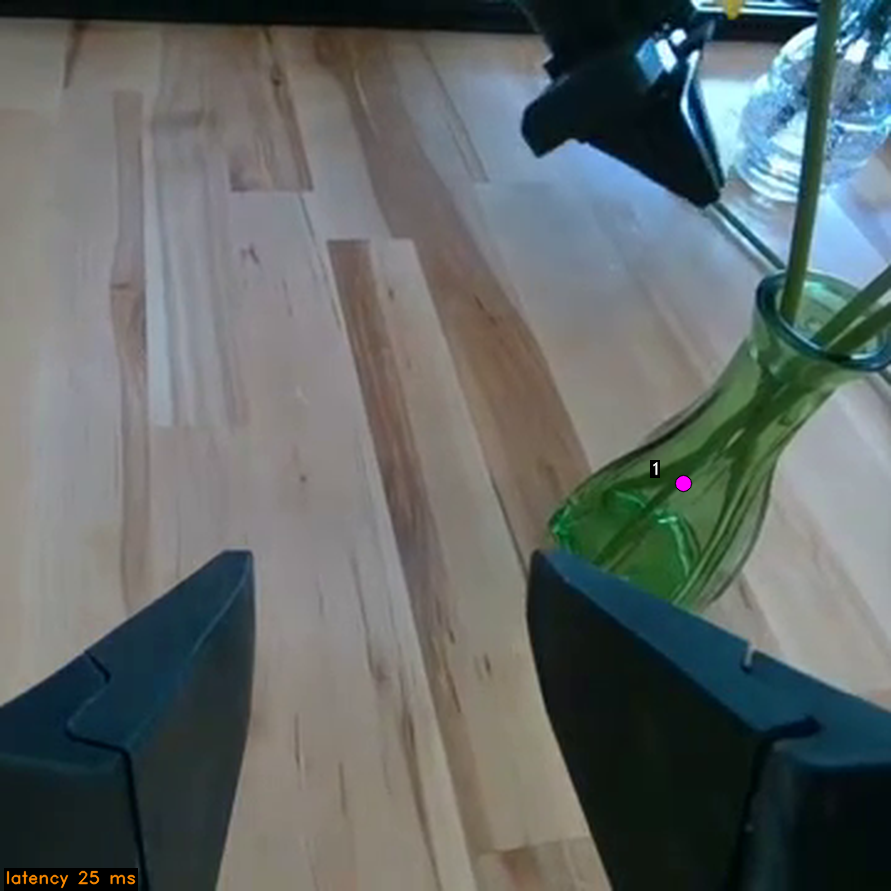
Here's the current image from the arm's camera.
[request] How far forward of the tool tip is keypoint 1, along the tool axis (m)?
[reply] Approximately 0.132 m.
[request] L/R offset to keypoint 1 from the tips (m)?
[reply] 0.099 m right.
